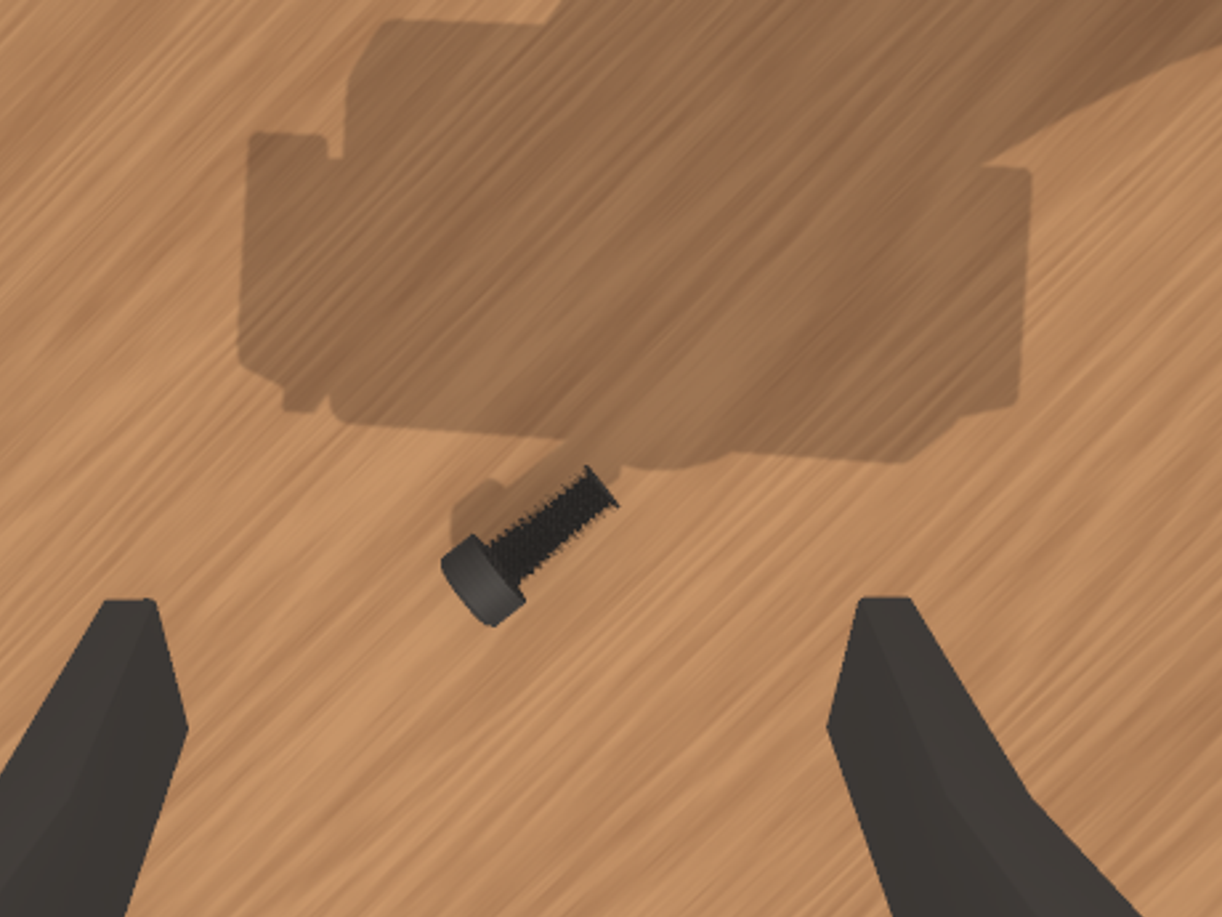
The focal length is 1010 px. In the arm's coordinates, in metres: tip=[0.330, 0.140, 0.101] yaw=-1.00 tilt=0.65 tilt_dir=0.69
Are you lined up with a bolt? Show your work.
Bolt: pixel (522, 551)
Where the gripper would land, going straight down: (535, 624)
Error right in the image: about -0.001 m
Error up in the image: about 0.014 m
Image right, in the arm's axes = (cos(yaw), sin(yaw)) = (cos(-1.00), sin(-1.00)) = (0.540, -0.841)
Image up, in the arm's axes = (-sin(yaw), cos(yaw)) = (0.841, 0.540)
Move = error right * image right + error up * image up = -0.001 * (0.540, -0.841) + 0.014 * (0.841, 0.540) = (0.011, 0.008) m
Goal = tip + move = (0.330, 0.140) + (0.011, 0.008) = (0.341, 0.148) m
Distance to move = sqrt(0.011^2 + 0.008^2) = 0.014 m
Lined up (within 0.02 m)? 0.014 < 0.02, so yes
